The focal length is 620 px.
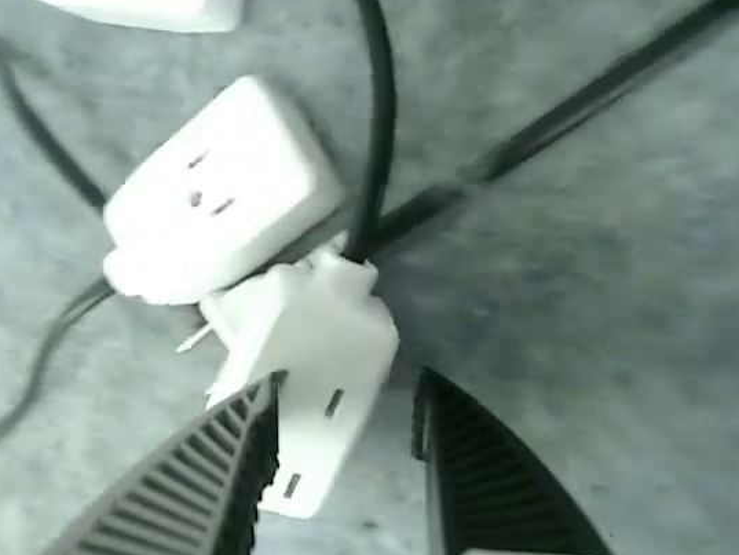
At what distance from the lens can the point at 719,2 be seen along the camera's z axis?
108 millimetres

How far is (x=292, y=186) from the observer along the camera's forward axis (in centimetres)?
13.2

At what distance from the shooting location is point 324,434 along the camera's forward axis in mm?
119

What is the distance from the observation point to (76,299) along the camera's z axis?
0.177 metres

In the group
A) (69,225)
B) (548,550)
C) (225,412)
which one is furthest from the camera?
(69,225)

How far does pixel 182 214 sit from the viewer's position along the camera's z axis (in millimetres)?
143

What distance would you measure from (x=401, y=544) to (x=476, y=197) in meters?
0.076

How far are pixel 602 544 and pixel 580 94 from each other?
0.250ft

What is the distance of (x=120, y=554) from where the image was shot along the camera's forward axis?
0.077 meters

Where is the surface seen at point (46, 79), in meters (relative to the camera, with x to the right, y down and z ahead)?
(-0.092, -0.056, 0.175)

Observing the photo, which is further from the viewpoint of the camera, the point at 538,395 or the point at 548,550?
the point at 538,395

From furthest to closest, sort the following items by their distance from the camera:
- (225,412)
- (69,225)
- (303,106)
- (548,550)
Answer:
(69,225) > (303,106) > (225,412) > (548,550)

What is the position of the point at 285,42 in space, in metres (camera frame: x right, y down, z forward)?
(-0.019, -0.053, 0.142)

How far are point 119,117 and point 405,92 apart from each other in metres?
0.082

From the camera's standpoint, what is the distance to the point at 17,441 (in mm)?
194

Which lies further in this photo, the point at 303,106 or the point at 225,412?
the point at 303,106

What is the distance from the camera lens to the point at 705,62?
0.358 feet

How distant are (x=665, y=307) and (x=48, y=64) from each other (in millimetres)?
168

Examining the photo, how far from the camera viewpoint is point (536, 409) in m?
0.122

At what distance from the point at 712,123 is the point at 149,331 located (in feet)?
0.443

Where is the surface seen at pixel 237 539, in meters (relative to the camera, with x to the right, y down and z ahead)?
(-0.019, 0.038, 0.091)

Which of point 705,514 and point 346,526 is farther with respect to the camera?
point 346,526

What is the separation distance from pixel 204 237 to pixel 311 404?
48 millimetres
